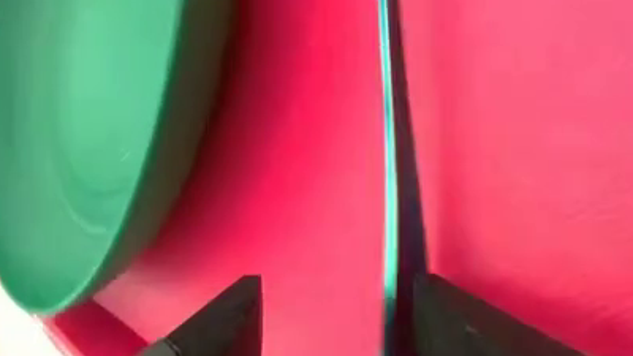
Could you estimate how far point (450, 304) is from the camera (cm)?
Roughly 8.9 centimetres

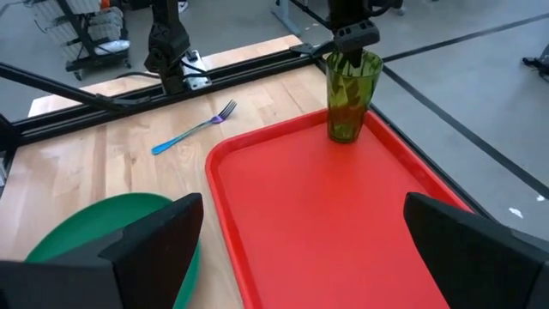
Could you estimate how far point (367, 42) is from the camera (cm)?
Roughly 38.5 centimetres

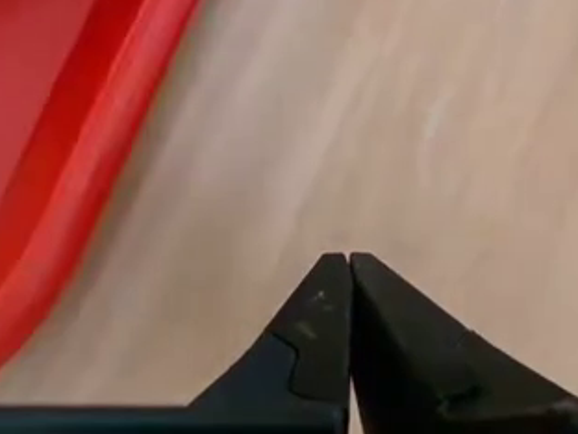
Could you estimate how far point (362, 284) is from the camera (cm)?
Roughly 9.2 centimetres

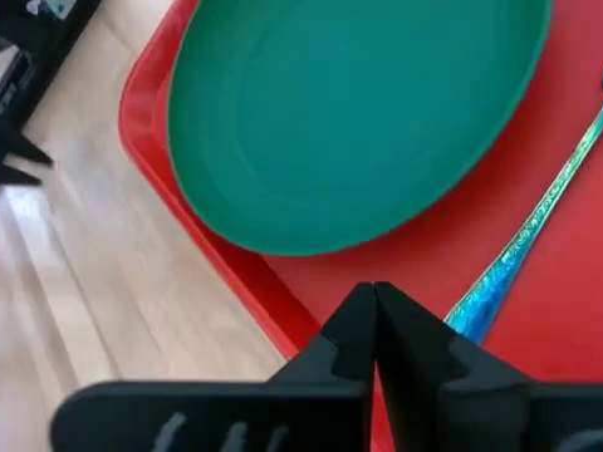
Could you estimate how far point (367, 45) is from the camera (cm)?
Roughly 25.6 centimetres

